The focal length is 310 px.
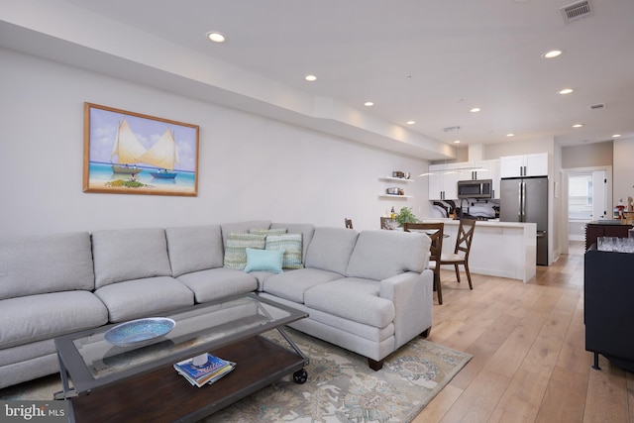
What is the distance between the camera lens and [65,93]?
2.80m

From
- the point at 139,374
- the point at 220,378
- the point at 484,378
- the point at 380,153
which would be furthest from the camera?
the point at 380,153

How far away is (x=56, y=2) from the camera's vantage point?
7.72 feet

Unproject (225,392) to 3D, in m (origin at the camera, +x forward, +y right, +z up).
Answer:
(1.67, -0.49, -0.98)

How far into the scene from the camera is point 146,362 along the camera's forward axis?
1.47 metres

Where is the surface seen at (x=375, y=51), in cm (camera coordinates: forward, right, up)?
(306, 58, 159)

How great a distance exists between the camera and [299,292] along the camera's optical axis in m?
2.72

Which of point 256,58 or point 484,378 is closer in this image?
point 484,378

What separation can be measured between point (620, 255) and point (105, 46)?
13.8 ft

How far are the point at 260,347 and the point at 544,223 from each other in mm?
6341

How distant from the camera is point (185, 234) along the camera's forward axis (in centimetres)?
324

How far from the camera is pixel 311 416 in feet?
5.72

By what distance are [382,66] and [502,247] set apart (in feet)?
11.7

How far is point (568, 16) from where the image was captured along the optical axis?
2453mm

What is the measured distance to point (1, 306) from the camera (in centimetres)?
200

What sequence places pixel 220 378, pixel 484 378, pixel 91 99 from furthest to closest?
1. pixel 91 99
2. pixel 484 378
3. pixel 220 378

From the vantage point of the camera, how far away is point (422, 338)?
9.15ft

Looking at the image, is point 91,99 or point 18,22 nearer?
point 18,22

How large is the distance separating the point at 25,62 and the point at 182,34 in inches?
51.3

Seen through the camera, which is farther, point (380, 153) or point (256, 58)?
point (380, 153)

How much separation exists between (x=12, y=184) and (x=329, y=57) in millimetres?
3054

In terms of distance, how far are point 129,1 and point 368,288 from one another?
115 inches

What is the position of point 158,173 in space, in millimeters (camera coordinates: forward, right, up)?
(3365, -1715, 409)
